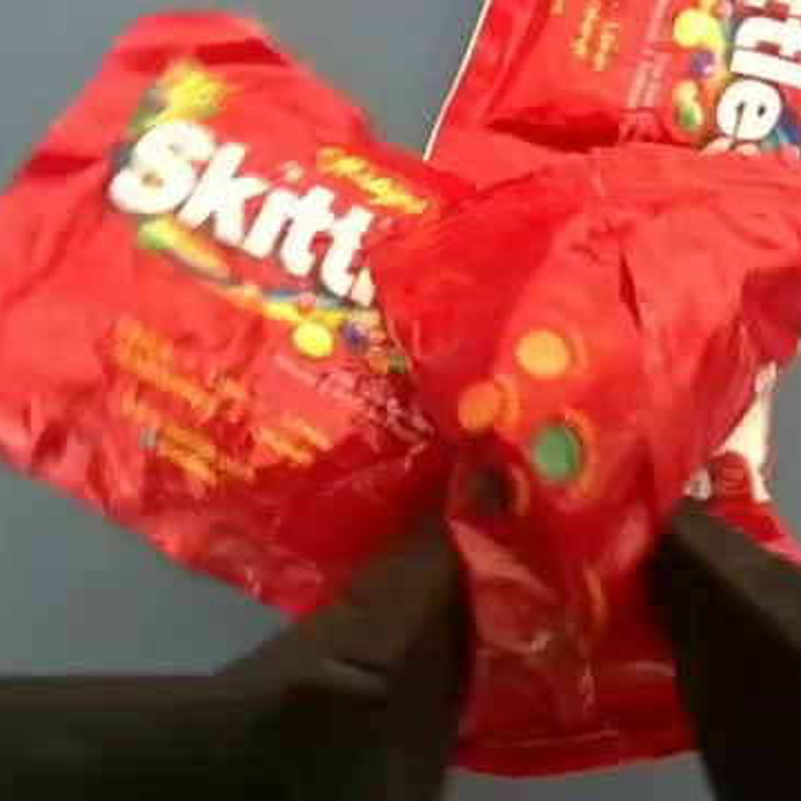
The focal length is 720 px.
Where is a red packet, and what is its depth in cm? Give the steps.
Pixel: (145, 341)
Opposite edges: (98, 508), (367, 129)
Apparent size = √((367 − 98)² + (508 − 129)²) = 465 px
Physical size ≈ 6.7 cm
Distance = focal length × physical size / apparent size = 720 × 6.7 / 465 = 10.4 cm
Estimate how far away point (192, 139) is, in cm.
10.4
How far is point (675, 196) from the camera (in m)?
0.10
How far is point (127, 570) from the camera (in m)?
0.10
